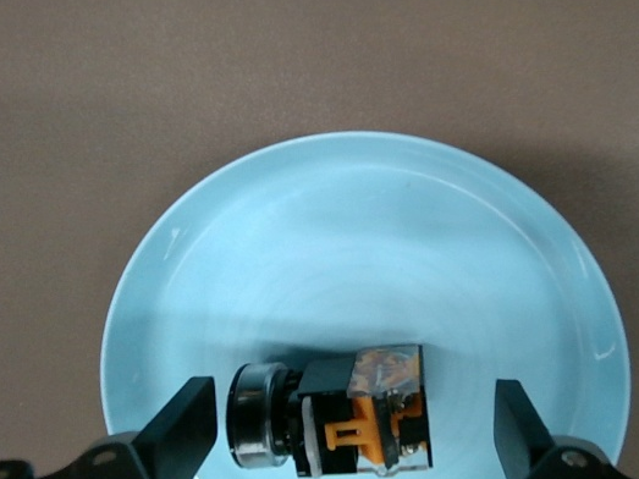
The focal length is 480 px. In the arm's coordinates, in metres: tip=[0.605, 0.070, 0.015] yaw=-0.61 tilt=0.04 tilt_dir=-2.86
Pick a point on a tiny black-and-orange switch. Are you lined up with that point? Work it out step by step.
Tiny black-and-orange switch: at (357, 430)
Where the gripper would land: (355, 405)
Gap right in the picture ≈ 0.001 m
Gap up in the picture ≈ -0.002 m
Picture right, in the arm's axes = (cos(yaw), sin(yaw)) = (cos(-0.61), sin(-0.61)) = (0.820, -0.573)
Picture up, in the arm's axes = (-sin(yaw), cos(yaw)) = (0.573, 0.820)
Move = gap right * picture right + gap up * picture up = 0.001 * (0.820, -0.573) + (-0.002) * (0.573, 0.820) = (0.000, -0.002) m
Target = tip + move = (0.605, 0.070) + (0.000, -0.002) = (0.605, 0.068) m
Length of the move = sqrt(0.000^2 + (-0.002)^2) = 0.002 m
Lined up (within 0.02 m)? 0.002 < 0.02, so yes
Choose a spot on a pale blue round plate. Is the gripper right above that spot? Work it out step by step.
Pale blue round plate: at (357, 235)
Where the gripper would land: (355, 405)
Gap right in the picture ≈ 0.001 m
Gap up in the picture ≈ 0.058 m
Picture right, in the arm's axes = (cos(yaw), sin(yaw)) = (cos(-0.61), sin(-0.61)) = (0.820, -0.573)
Picture up, in the arm's axes = (-sin(yaw), cos(yaw)) = (0.573, 0.820)
Move = gap right * picture right + gap up * picture up = 0.001 * (0.820, -0.573) + 0.058 * (0.573, 0.820) = (0.034, 0.047) m
Target = tip + move = (0.605, 0.070) + (0.034, 0.047) = (0.639, 0.117) m
Length of the move = sqrt(0.034^2 + 0.047^2) = 0.058 m
Lined up (within 0.02 m)? 0.058 >= 0.02, so no
